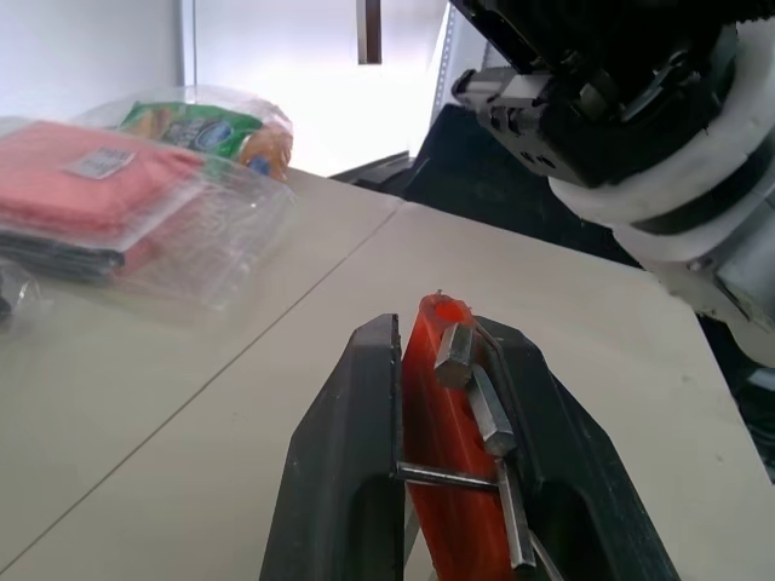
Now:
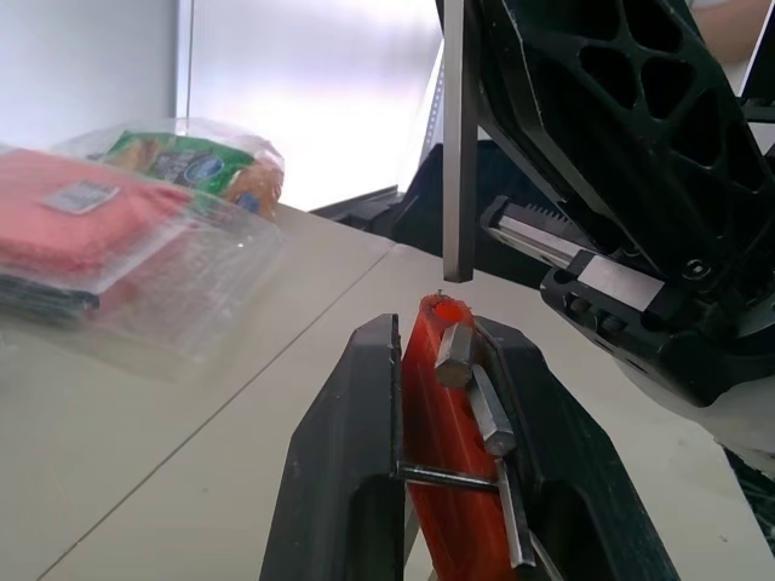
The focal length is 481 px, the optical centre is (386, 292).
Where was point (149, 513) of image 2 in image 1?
[183, 440]
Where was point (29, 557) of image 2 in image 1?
[83, 473]
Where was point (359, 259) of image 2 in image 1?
[369, 217]
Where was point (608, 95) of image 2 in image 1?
moved
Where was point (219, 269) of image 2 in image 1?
[235, 227]
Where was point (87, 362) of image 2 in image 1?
[118, 314]
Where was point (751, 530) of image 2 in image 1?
[748, 452]
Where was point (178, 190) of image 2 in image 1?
[191, 155]
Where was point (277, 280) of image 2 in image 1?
[291, 238]
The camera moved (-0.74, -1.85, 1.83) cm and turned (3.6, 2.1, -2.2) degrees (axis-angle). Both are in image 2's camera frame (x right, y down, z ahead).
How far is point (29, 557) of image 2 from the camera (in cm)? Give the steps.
Same point in image 1: (83, 473)
Lens distortion: small
Without the rotation = (83, 473) rotated by (-3.6, -2.1, 2.2) degrees = (42, 501)
Shift in y = 501 − 557 = -56 px
Pixels from centre = 501 − 292 = 209 px
Depth = (focal length × move down − pixels from centre × move ahead) / shift = (481 × (-1.85) − 209 × 1.83) / (-56) = (-889.85 − 382.47) / (-56) = -1272.32 / (-56) = 22.7 cm
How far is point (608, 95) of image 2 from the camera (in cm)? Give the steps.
Same point in image 1: it moved, so can't triangulate
Depth by eye ≈ 6.7 cm
